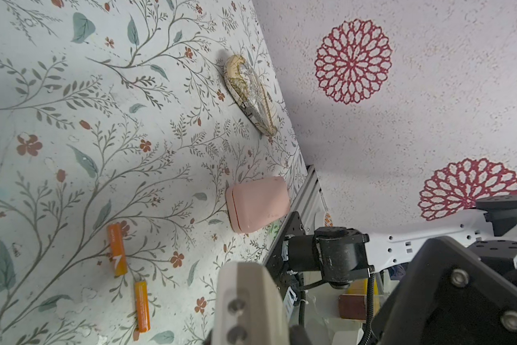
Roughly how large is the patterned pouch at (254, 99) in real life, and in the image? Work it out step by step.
Real span ≈ 15.2 cm
Opposite edges: (227, 61), (276, 131)
Apparent span = √((276 - 227)² + (131 - 61)²) = 85 px
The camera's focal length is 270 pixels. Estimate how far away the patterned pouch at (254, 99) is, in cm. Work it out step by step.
Depth = focal length × real span / apparent span = 270 × 15.2 / 85 = 48.3 cm
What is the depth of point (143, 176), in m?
0.29
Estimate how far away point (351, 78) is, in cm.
65.0
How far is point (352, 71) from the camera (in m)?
0.64
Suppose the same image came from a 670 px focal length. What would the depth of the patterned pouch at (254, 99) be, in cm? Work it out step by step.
Depth = focal length × real span / apparent span = 670 × 15.2 / 85 = 119.8 cm
